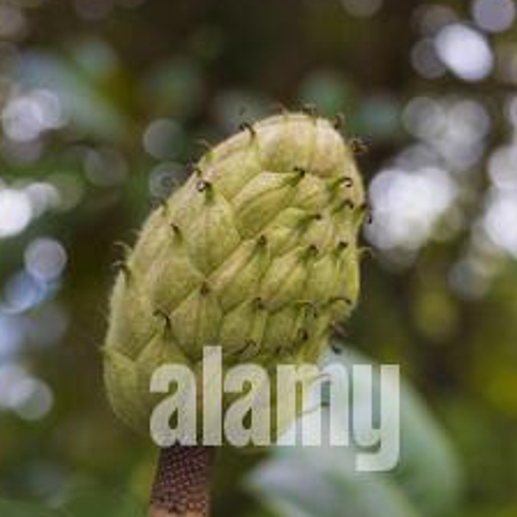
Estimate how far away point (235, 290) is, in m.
0.330
